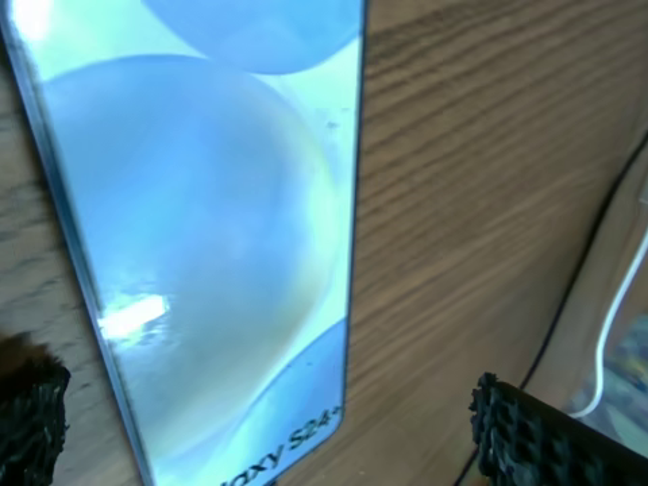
[request] Give the depth of the phone at (191, 95) relative to the camera. Answer in centimeters. Use a full sentence.
[reply] The phone at (191, 95) sits 8.3 cm from the camera.
[request] What's the planar correction from the current tool axis to the phone at (191, 95)? Answer in centimeters. Use a full sentence.
[reply] In the wrist camera view, aligning the jaws with the phone at (191, 95) takes a move of 1.4 cm to the left and 6.1 cm up.
